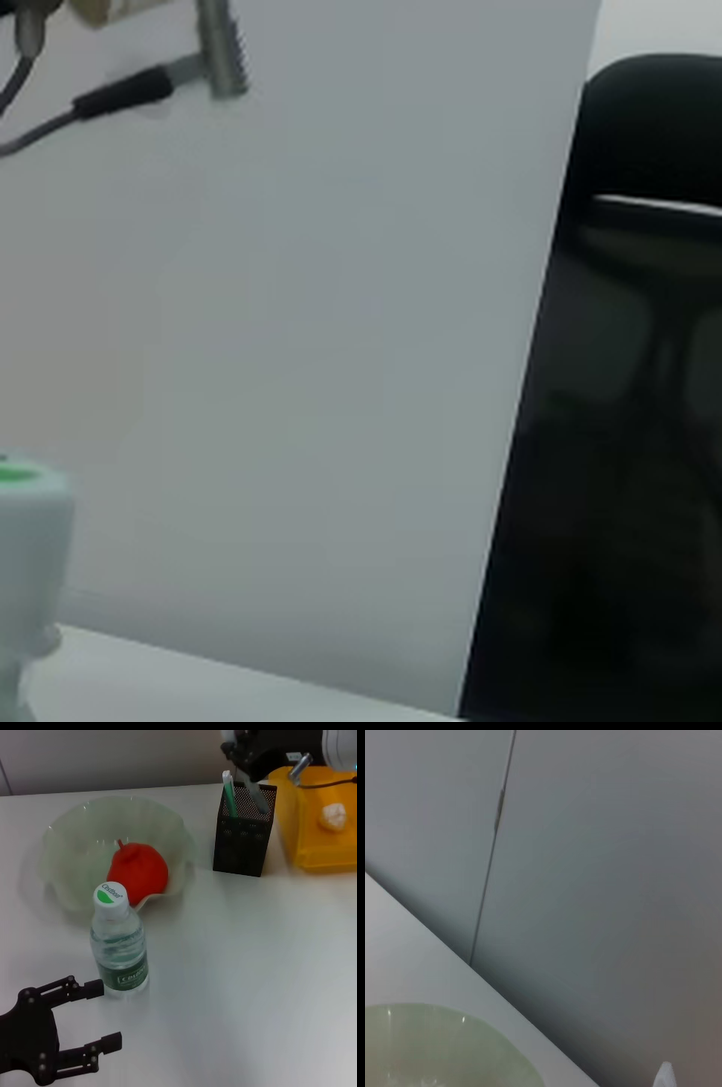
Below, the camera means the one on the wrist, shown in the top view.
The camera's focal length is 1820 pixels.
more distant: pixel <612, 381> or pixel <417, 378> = pixel <612, 381>
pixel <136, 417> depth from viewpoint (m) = 0.86
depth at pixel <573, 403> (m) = 2.28
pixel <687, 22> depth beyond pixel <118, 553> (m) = 1.55
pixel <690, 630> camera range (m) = 2.17
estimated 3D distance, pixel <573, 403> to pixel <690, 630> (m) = 0.31
